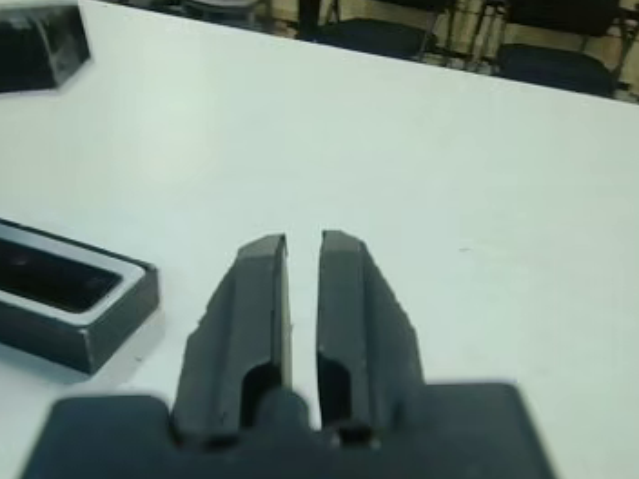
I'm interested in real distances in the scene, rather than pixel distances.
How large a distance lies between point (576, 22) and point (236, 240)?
2656 millimetres

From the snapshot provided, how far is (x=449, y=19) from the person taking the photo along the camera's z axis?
2766 mm

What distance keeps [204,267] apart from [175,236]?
3.4 centimetres

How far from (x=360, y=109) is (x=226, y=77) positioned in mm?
145

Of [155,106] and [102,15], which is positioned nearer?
[155,106]

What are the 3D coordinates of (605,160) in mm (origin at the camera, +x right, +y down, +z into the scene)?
(244, -67, 473)

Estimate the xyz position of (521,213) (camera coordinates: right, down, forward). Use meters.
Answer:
(0.136, -0.017, 0.370)

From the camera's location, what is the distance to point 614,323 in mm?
276

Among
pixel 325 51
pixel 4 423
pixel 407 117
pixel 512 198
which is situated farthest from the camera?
pixel 325 51

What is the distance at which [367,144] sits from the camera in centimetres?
44.4

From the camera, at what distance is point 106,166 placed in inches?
14.13

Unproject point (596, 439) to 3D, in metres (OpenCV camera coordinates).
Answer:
(0.108, 0.079, 0.210)

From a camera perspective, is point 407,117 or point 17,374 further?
point 407,117

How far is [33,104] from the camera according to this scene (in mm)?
437

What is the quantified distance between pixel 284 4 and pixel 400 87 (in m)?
2.587

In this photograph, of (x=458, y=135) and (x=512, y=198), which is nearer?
(x=512, y=198)

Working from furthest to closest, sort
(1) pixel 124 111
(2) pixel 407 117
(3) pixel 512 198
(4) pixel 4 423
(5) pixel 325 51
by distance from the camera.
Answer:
(5) pixel 325 51, (2) pixel 407 117, (1) pixel 124 111, (3) pixel 512 198, (4) pixel 4 423

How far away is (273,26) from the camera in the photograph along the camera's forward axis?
116.60 inches

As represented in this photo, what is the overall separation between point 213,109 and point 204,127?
43mm

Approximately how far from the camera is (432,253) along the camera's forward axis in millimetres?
313

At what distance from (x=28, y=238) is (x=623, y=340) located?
286 mm

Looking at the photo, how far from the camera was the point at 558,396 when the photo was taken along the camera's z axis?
8.99 inches

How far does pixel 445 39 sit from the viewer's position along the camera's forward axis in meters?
2.822
